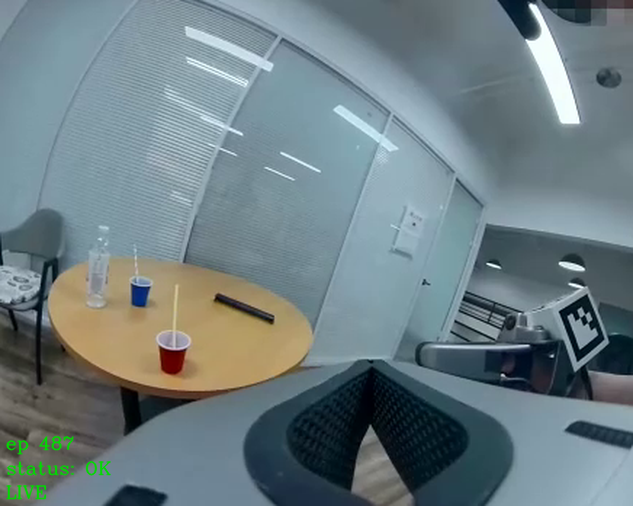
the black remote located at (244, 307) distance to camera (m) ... 0.91
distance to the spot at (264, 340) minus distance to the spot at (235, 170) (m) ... -0.66
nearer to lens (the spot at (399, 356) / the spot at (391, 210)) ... spot at (391, 210)
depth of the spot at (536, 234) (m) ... 2.01
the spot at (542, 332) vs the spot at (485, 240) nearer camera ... spot at (542, 332)
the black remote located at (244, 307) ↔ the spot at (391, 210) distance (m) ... 1.53
